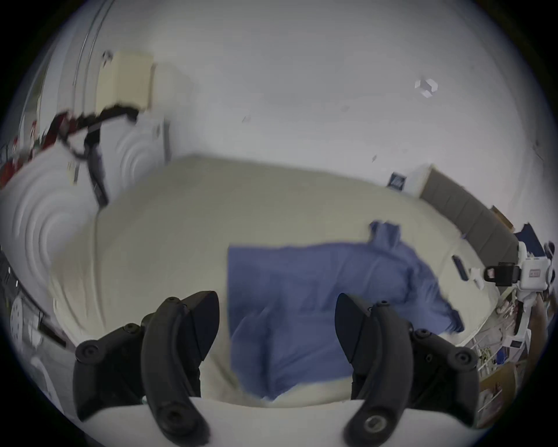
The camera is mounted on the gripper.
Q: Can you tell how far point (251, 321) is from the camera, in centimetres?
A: about 28.0 cm
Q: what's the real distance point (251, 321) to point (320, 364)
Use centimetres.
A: about 15.5 cm
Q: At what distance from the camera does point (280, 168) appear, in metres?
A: about 1.105 m
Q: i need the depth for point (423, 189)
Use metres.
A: about 1.135 m
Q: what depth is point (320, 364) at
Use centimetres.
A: about 22.2 cm
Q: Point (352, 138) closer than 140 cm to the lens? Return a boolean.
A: true
